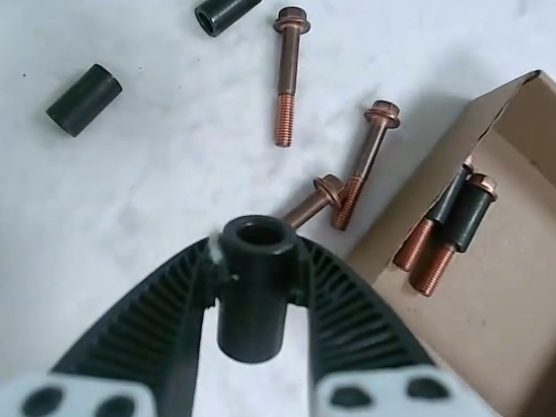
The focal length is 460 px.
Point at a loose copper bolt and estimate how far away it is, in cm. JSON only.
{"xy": [287, 77], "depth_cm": 24.8}
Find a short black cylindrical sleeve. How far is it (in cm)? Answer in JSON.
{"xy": [257, 310], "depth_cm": 11.9}
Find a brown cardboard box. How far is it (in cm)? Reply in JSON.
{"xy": [541, 276], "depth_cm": 27.1}
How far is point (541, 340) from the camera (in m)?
0.264
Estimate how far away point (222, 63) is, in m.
0.250
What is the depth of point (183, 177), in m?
0.236
